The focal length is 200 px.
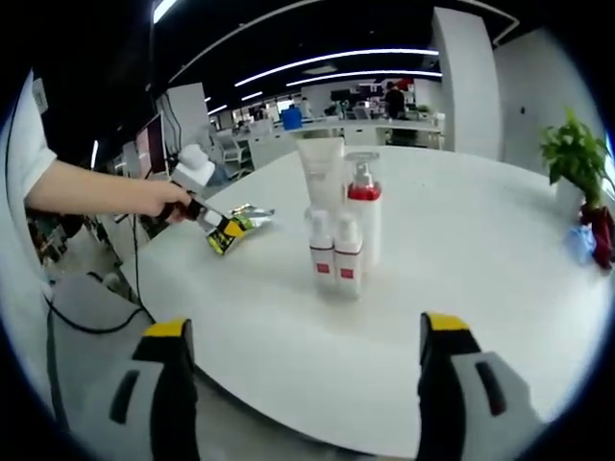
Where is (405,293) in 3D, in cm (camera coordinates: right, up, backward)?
(13.4, -8.6, -23.5)

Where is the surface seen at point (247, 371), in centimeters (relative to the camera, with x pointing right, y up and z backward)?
(-6.6, -16.1, -17.9)

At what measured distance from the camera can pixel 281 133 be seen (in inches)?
103.41

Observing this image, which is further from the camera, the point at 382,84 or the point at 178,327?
the point at 382,84

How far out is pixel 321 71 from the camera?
164.94 inches

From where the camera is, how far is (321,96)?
4.69m

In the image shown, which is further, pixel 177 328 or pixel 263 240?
pixel 263 240

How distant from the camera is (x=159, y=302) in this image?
0.28m

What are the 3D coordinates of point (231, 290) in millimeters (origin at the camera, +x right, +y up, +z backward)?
(-117, -97, -292)

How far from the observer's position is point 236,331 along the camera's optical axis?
0.745ft

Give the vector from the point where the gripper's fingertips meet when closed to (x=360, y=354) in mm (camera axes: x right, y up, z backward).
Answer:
(48, -80, -52)

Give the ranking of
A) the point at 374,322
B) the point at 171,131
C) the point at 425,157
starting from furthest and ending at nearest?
the point at 171,131 → the point at 425,157 → the point at 374,322

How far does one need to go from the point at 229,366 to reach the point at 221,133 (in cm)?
389.2

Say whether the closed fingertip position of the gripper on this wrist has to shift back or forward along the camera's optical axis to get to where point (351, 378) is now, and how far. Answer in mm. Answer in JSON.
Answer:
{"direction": "forward", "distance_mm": 31}

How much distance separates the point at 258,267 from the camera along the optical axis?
33.1 cm

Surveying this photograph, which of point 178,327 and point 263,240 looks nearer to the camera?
point 178,327

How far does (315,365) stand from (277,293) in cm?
12.3

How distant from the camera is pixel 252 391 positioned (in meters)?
0.16

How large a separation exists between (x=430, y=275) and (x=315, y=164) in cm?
22.4

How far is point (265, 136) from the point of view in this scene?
8.892ft

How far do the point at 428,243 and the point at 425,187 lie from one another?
0.26 metres

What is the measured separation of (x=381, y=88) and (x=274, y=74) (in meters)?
2.84

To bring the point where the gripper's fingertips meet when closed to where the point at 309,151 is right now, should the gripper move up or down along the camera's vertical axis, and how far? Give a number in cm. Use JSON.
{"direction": "up", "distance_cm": 14.8}

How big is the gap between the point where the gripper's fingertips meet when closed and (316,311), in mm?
124

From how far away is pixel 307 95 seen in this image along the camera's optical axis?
15.705 feet

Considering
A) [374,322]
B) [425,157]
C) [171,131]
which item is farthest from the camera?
[171,131]

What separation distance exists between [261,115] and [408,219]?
497.0cm
